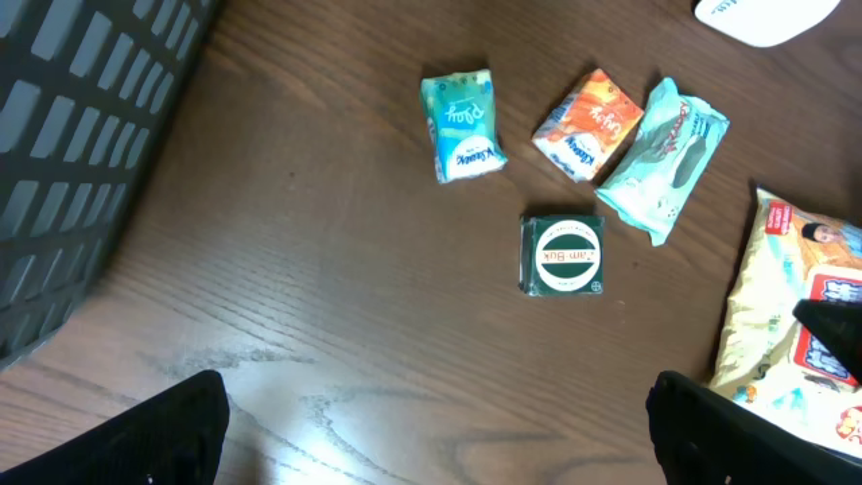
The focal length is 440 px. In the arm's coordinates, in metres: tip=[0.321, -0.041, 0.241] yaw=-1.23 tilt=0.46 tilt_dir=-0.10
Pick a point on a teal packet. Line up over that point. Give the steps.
Teal packet: pixel (648, 187)
Going straight down, the gripper lands at: (366, 272)
Offset right in the image ~ 0.214 m
Offset up in the image ~ 0.069 m
Image right, in the arm's axes = (cos(yaw), sin(yaw)) = (cos(-1.23), sin(-1.23)) = (0.334, -0.942)
Image up, in the arm's axes = (-sin(yaw), cos(yaw)) = (0.942, 0.334)
Move = offset right * image right + offset up * image up = 0.214 * (0.334, -0.942) + 0.069 * (0.942, 0.334) = (0.136, -0.179) m
New position = tip + move = (0.321, -0.041) + (0.136, -0.179) = (0.457, -0.220) m
Distance to move = sqrt(0.136**2 + (-0.179)**2) = 0.225 m
Lined up before moving (within 0.02 m)? 0.225 >= 0.02, so no
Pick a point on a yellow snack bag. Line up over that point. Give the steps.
Yellow snack bag: pixel (783, 377)
Going straight down, the gripper lands at: (366, 272)
Offset right in the image ~ 0.351 m
Offset up in the image ~ -0.088 m
Image right, in the arm's axes = (cos(yaw), sin(yaw)) = (cos(-1.23), sin(-1.23)) = (0.334, -0.942)
Image up, in the arm's axes = (-sin(yaw), cos(yaw)) = (0.942, 0.334)
Move = offset right * image right + offset up * image up = 0.351 * (0.334, -0.942) + (-0.088) * (0.942, 0.334) = (0.034, -0.360) m
New position = tip + move = (0.321, -0.041) + (0.034, -0.360) = (0.355, -0.401) m
Distance to move = sqrt(0.034**2 + (-0.360)**2) = 0.362 m
Lined up before moving (within 0.02 m)? 0.362 >= 0.02, so no
